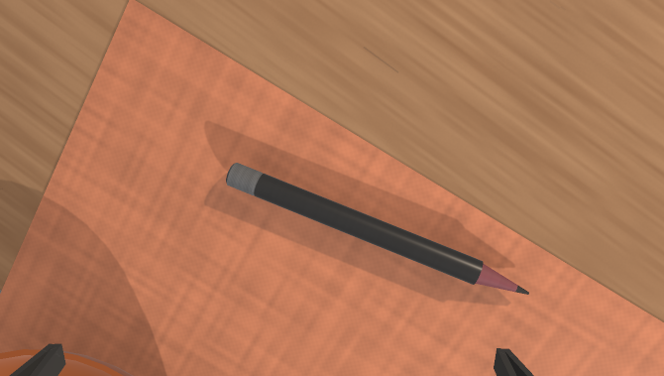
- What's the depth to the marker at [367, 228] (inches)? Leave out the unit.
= 9.5
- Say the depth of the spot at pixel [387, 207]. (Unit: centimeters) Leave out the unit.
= 25.1
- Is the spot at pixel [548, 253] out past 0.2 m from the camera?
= yes
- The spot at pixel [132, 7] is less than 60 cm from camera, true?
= yes
